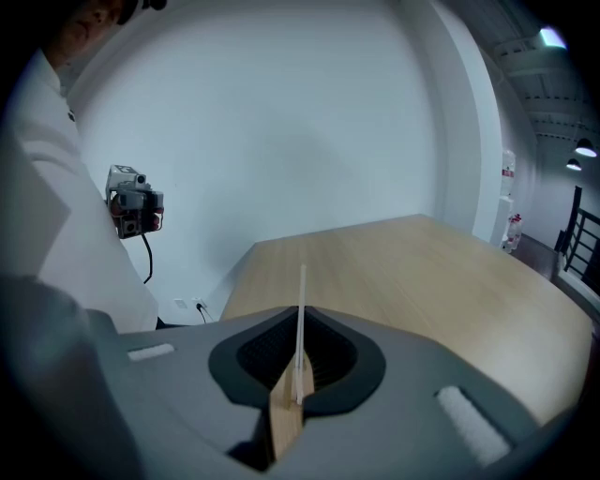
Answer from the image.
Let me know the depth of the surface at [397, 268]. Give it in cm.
36.3 cm

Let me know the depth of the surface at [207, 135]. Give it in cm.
49.7 cm

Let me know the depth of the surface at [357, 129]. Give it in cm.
54.1 cm

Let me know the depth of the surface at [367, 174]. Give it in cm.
62.6 cm

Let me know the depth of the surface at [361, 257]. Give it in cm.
44.9 cm

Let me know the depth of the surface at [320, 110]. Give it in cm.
50.0 cm

